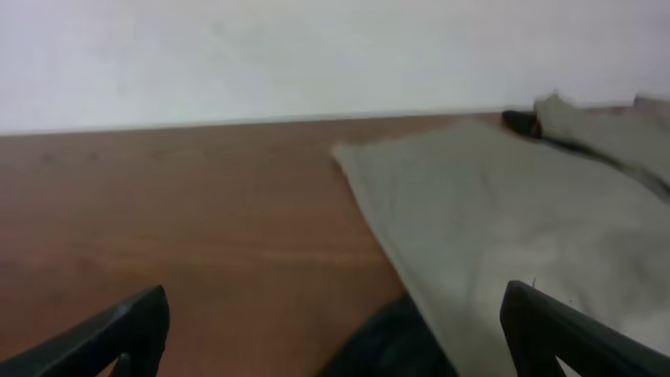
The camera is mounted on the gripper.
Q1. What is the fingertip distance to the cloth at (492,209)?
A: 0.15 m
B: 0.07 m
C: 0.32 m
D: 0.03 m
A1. C

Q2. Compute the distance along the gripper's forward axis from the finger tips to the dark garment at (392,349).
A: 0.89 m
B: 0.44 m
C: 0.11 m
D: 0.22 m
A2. C

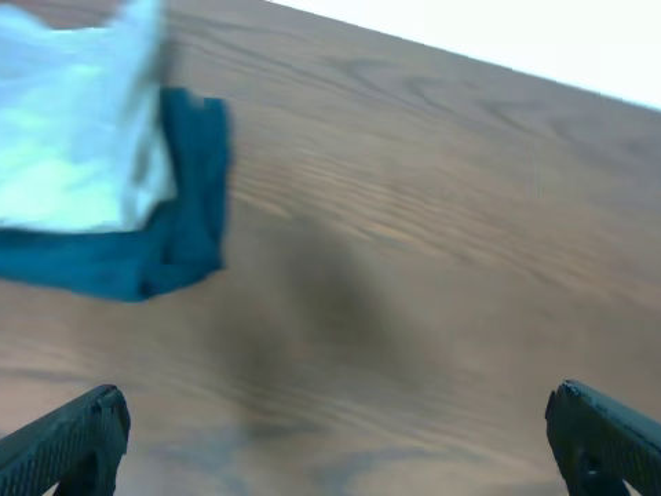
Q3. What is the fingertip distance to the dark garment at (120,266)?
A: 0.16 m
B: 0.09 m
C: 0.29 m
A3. C

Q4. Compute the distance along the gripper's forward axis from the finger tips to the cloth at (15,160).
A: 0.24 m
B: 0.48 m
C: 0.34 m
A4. A

